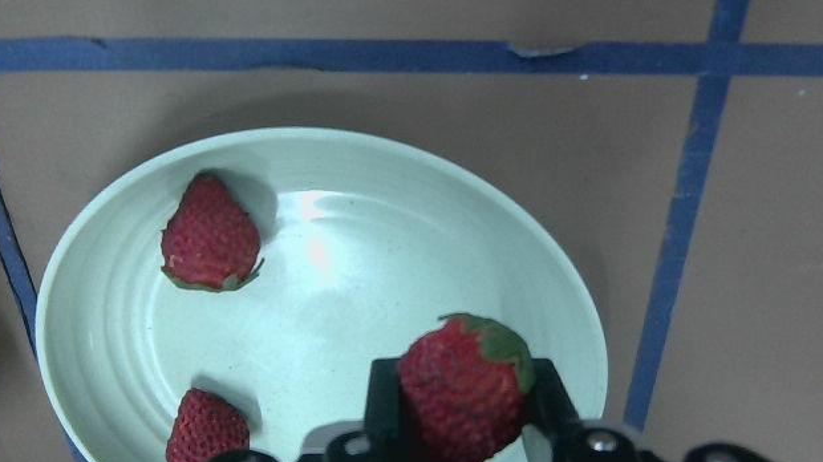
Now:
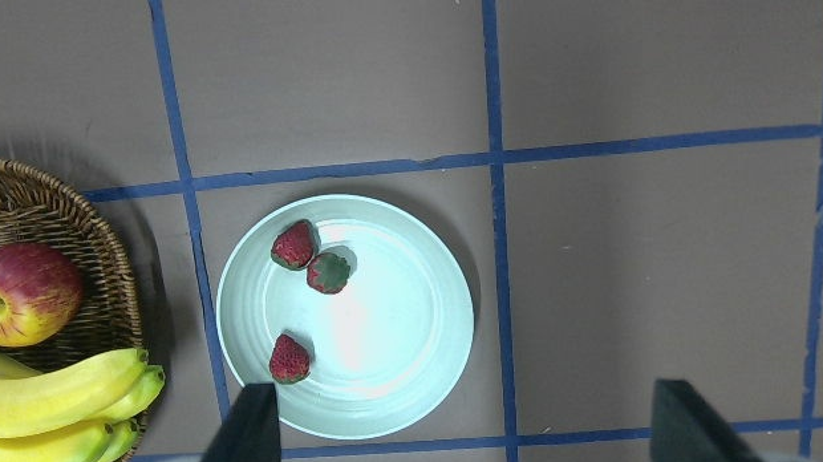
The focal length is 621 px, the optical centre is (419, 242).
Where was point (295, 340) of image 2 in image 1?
[222, 398]
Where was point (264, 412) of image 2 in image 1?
on the gripper
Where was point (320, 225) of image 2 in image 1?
[279, 183]
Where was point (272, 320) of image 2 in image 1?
[172, 360]
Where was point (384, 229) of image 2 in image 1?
[426, 207]
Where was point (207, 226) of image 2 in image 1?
[11, 158]
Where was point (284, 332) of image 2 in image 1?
[199, 384]
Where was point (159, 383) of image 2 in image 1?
out of view
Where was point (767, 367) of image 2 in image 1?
out of view
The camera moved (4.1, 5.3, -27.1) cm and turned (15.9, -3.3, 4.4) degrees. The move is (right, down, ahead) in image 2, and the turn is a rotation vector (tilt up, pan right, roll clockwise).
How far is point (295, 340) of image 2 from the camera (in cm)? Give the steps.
Match in image 1: (222, 398)
Lens distortion: small
With the camera's turn undone = (222, 398) rotated by (-15.9, 3.3, -4.4) degrees = (260, 611)
Parallax in y = 611 − 340 = 271 px
Pixels from centre = 611 − 242 = 369 px
Depth = (focal length × move down − pixels from centre × move ahead) ÷ parallax = (621 × 5.3 − 369 × (-27.1)) ÷ 271 = (3291.3 − (-9999.9)) ÷ 271 = 13291.2 ÷ 271 = 49.0 cm
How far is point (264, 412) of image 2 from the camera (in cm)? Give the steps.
Match in image 1: it moves with the camera, so can't triangulate
Estimated depth ≈ 13.2 cm
